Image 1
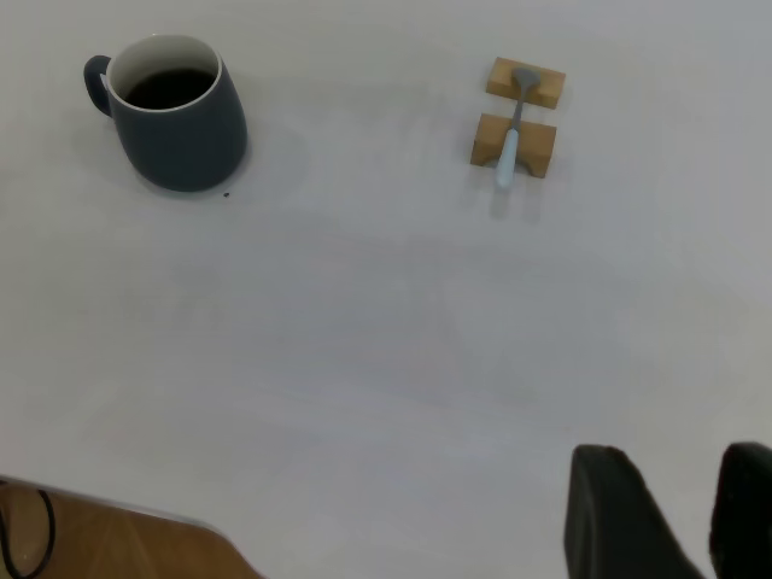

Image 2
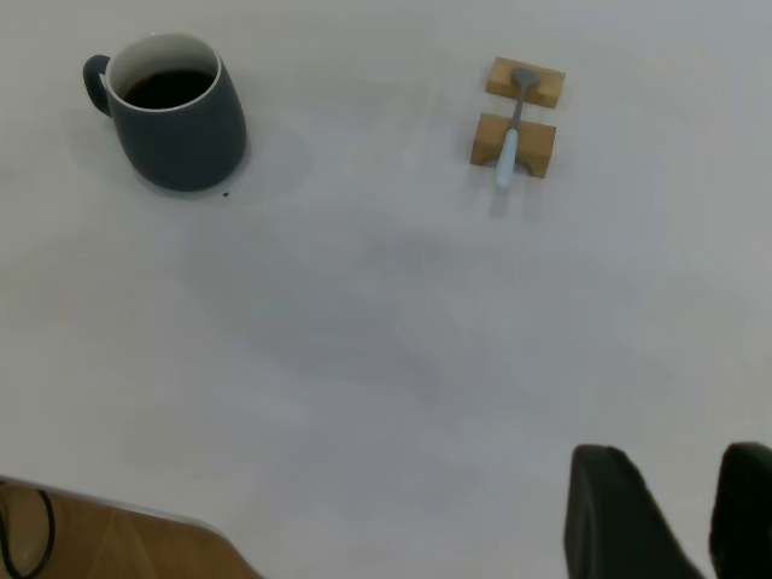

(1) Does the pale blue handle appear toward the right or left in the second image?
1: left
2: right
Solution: 2
